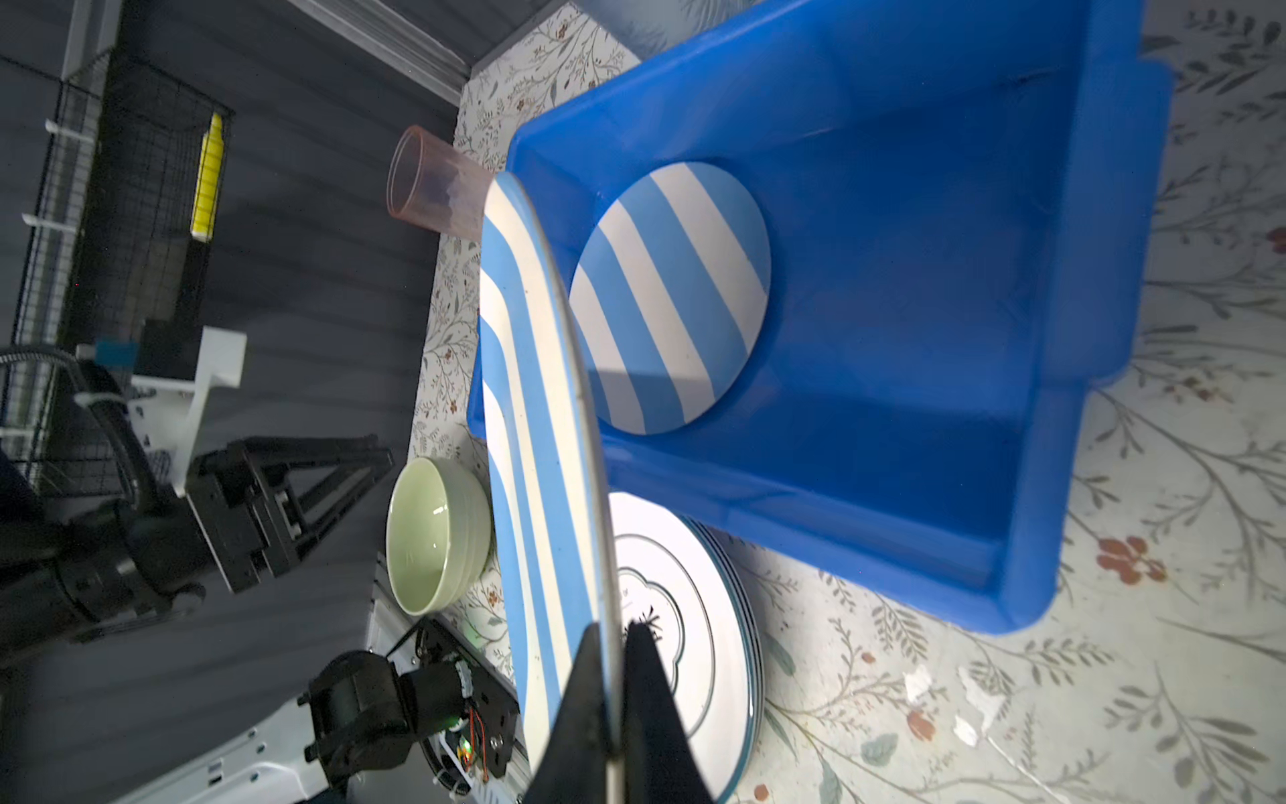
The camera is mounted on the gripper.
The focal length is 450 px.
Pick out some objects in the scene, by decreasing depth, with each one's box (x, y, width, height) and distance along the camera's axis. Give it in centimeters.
- light green bowl: [386, 458, 106, 158], 56.0 cm
- yellow marker: [190, 114, 34, 129], 44.0 cm
- blue striped round coaster: [570, 163, 200, 271], 34.7 cm
- white plate: [610, 492, 152, 309], 31.7 cm
- blue plastic bin: [508, 0, 662, 632], 23.5 cm

